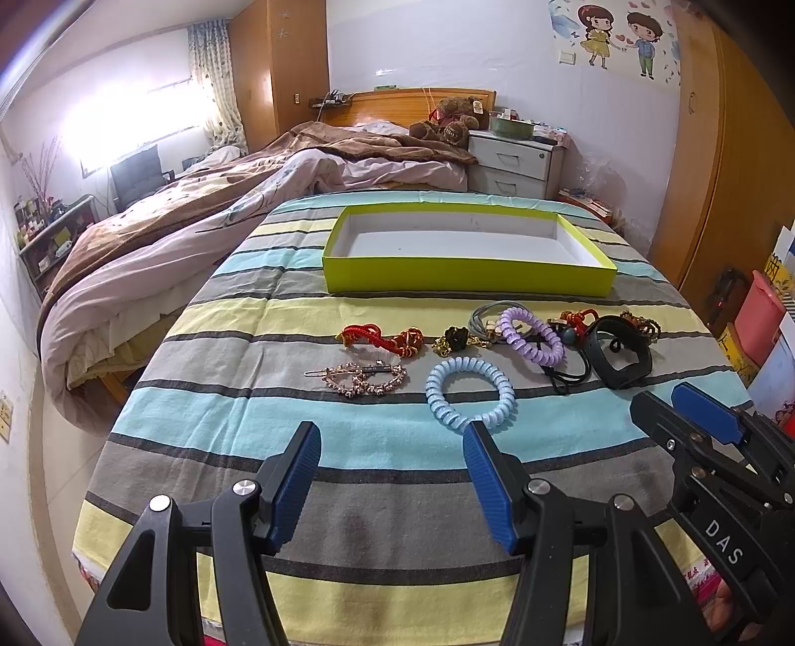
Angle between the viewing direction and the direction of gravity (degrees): 50°
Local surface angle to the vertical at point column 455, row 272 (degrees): 3°
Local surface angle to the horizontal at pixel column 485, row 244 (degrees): 1°
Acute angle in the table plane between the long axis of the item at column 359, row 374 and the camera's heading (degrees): 88°
